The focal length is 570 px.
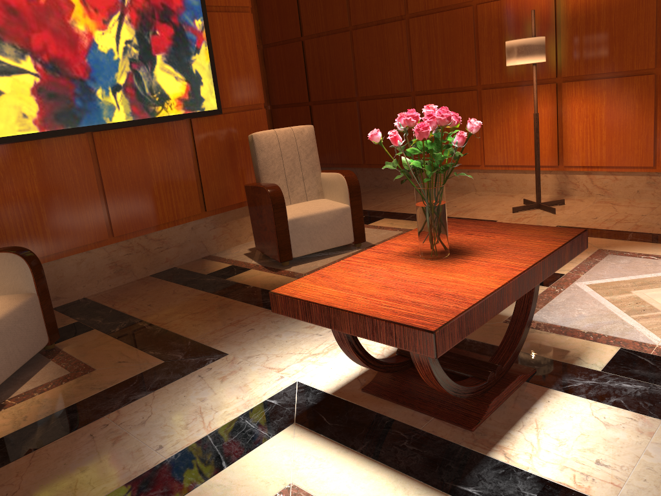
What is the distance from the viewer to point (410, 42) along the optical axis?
6.12 m

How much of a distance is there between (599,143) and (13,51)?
458 centimetres

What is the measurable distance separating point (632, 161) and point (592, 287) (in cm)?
222

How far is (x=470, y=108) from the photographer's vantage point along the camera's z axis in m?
5.80

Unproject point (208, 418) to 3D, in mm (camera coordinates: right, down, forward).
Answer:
(-494, 779, 2310)

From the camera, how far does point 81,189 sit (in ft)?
12.9

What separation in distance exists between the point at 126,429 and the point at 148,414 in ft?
0.37

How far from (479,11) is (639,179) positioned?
213 centimetres

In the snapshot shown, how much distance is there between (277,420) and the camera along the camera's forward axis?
2235 millimetres

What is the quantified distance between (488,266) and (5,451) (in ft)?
6.56

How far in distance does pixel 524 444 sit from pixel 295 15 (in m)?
6.29

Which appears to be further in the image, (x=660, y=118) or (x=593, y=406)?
(x=660, y=118)

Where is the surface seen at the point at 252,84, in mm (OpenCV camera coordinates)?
(-667, -1201, 4901)

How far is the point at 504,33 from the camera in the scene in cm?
537

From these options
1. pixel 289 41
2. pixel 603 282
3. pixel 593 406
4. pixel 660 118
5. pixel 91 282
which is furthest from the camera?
pixel 289 41

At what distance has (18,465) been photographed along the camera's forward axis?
2.14 meters

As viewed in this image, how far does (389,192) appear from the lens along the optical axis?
654 centimetres

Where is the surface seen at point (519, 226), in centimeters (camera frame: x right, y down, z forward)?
(85, 1, 258)

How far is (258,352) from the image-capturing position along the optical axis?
2.85 meters

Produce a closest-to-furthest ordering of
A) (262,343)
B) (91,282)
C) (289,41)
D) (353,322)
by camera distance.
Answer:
(353,322) < (262,343) < (91,282) < (289,41)

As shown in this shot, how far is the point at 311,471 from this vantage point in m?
1.91

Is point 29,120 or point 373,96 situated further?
point 373,96

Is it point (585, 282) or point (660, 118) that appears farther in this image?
point (660, 118)
